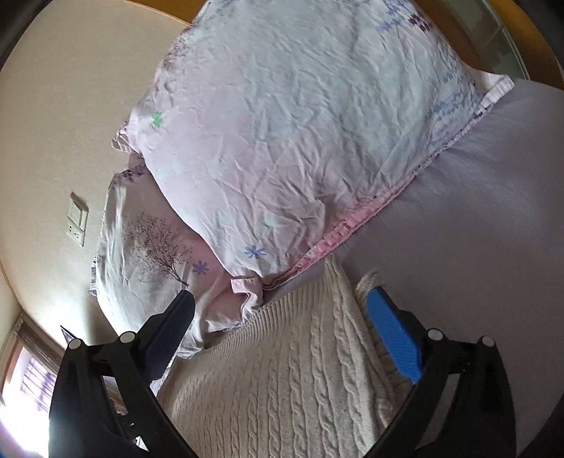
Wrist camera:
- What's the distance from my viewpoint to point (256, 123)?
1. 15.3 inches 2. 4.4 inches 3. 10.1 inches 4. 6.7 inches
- 4.
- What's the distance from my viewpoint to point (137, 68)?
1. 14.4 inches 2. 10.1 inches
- 2.
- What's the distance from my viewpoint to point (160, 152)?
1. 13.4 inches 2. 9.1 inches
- 2.
